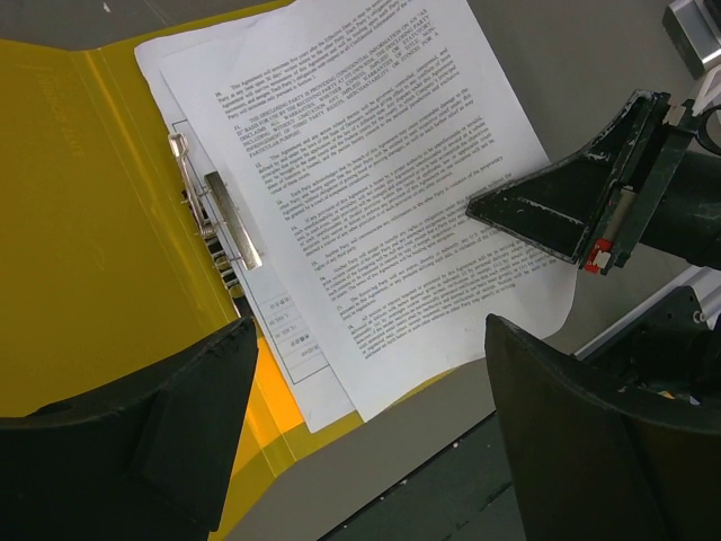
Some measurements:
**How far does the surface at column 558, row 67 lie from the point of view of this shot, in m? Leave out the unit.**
0.438

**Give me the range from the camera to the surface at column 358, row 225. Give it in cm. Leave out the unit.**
34.1

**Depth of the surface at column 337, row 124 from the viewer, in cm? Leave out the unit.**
34.0

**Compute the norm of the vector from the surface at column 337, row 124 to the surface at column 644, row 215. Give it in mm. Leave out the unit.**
219

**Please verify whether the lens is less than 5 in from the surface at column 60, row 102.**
no

